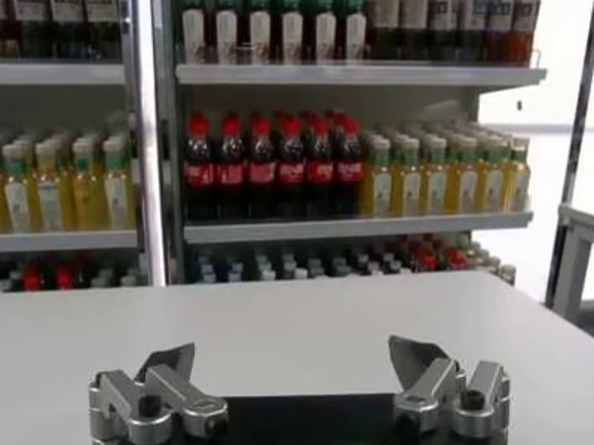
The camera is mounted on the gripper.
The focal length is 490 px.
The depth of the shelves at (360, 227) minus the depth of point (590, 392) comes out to 77.9 centimetres.
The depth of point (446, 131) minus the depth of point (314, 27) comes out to 19.0 centimetres.
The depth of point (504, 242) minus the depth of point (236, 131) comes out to 79.0 centimetres.
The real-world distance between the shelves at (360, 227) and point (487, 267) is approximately 39.4 centimetres.
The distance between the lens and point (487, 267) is 132.1 centimetres.
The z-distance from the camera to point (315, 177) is 117.4 centimetres.
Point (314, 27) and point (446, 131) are 45.2 centimetres apart.
